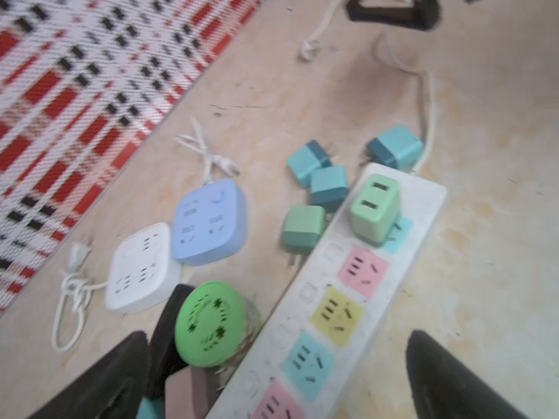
Sideways bump of the white power strip with the gripper: leading edge is right or left, camera view?
right
Quick one, camera's view: which side of the white power strip is farther from the gripper, left or right?
right
